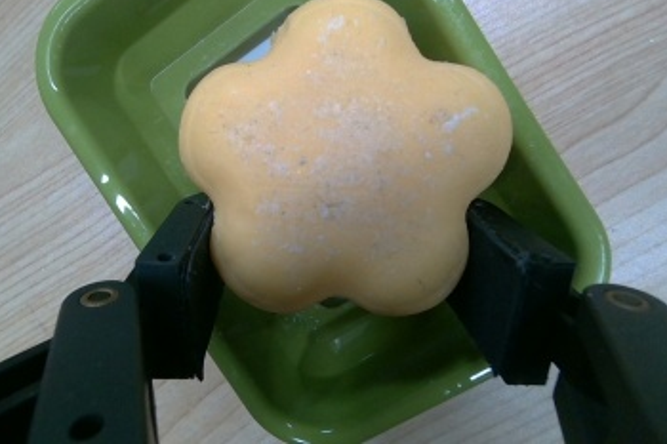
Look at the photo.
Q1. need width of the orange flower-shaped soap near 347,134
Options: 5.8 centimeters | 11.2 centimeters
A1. 5.8 centimeters

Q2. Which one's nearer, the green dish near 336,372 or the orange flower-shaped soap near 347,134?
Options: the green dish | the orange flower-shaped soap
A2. the orange flower-shaped soap

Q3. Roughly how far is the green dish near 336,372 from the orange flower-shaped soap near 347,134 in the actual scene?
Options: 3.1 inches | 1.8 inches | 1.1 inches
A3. 3.1 inches

